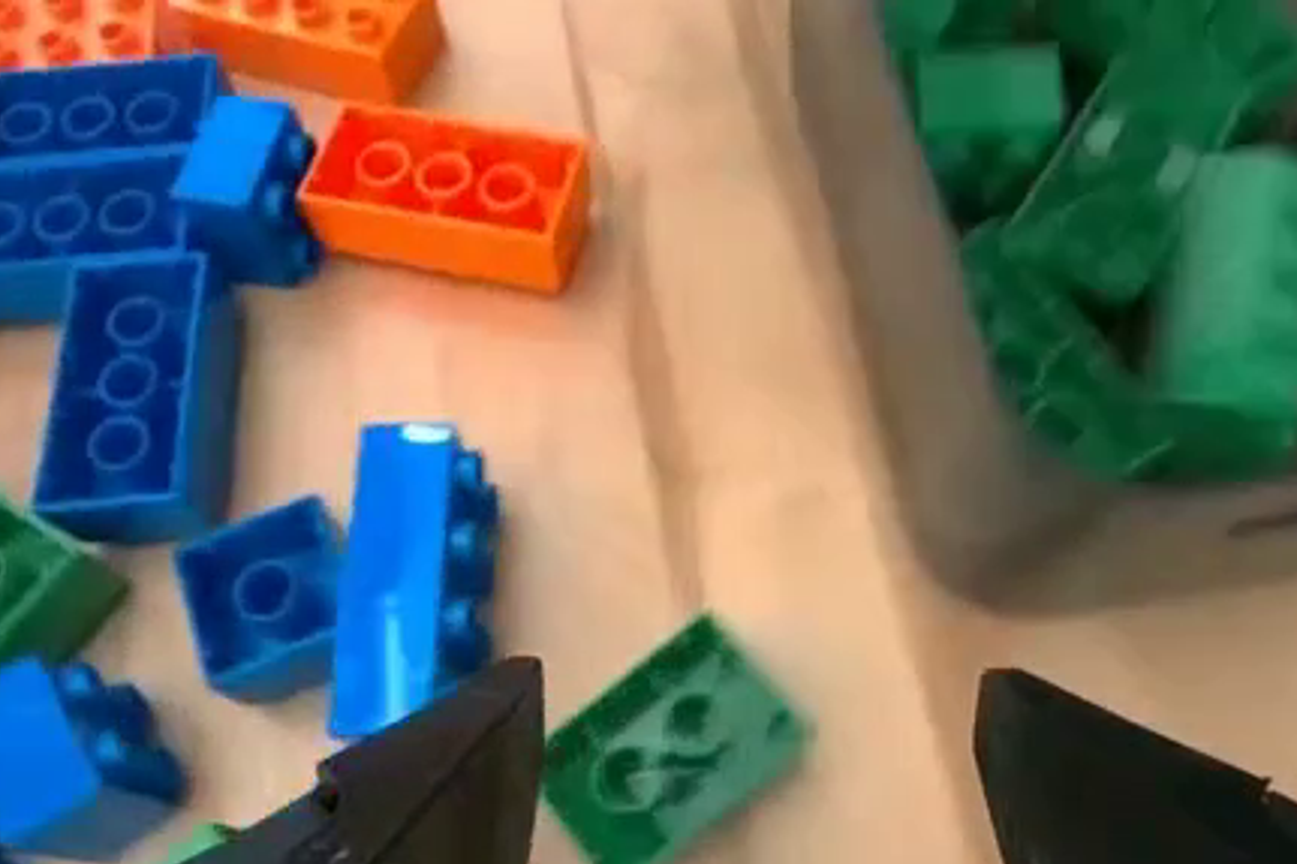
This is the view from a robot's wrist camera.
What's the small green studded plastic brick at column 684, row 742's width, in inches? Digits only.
1.3
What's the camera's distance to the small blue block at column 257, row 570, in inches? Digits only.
7.8
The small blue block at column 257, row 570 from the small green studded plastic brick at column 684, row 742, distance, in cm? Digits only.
9.4
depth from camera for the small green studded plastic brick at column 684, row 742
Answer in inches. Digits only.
7.4
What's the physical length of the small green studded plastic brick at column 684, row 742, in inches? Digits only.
1.9
